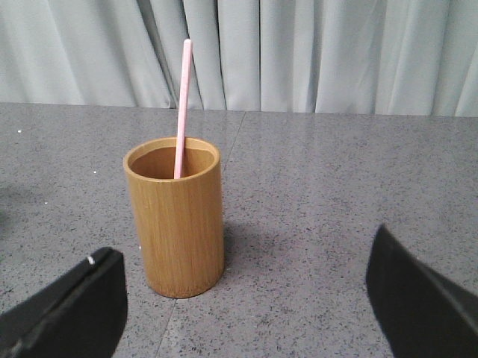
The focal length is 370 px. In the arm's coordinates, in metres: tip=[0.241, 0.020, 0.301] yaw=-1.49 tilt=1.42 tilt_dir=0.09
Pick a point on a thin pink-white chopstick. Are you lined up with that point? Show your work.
Thin pink-white chopstick: at (182, 104)
Going straight down, the gripper lands: below the image
Error right in the image ≈ -0.053 m
Error up in the image ≈ 0.225 m
Image right, in the arm's axes = (cos(yaw), sin(yaw)) = (cos(-1.49), sin(-1.49)) = (0.081, -0.997)
Image up, in the arm's axes = (-sin(yaw), cos(yaw)) = (0.997, 0.081)
Move = error right × image right + error up × image up = -0.053 × (0.081, -0.997) + 0.225 × (0.997, 0.081) = (0.220, 0.071) m
Target = tip + move = (0.241, 0.020) + (0.220, 0.071) = (0.461, 0.091) m
Distance to move = √(0.220² + 0.071²) = 0.231 m
Lined up (within 0.02 m)? 0.231 ≥ 0.02, so no
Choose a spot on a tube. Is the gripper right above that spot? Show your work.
Tube: at (178, 224)
Going straight down, the gripper lands: below the image
Error right in the image ≈ -0.059 m
Error up in the image ≈ 0.153 m
Image right, in the arm's axes = (cos(yaw), sin(yaw)) = (cos(-1.49), sin(-1.49)) = (0.081, -0.997)
Image up, in the arm's axes = (-sin(yaw), cos(yaw)) = (0.997, 0.081)
Move = error right × image right + error up × image up = -0.059 × (0.081, -0.997) + 0.153 × (0.997, 0.081) = (0.148, 0.071) m
Target = tip + move = (0.241, 0.020) + (0.148, 0.071) = (0.389, 0.091) m
Distance to move = √(0.148² + 0.071²) = 0.164 m
Lined up (within 0.02 m)? 0.164 ≥ 0.02, so no
